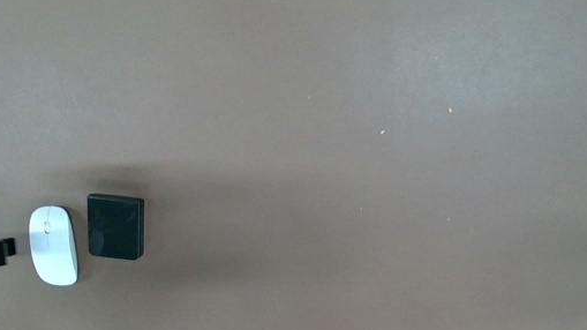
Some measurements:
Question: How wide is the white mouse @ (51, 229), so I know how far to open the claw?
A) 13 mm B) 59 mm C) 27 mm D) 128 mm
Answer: B

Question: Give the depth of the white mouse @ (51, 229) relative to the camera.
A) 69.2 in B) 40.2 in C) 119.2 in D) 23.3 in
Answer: D

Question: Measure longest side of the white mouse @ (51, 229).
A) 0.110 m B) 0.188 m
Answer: A

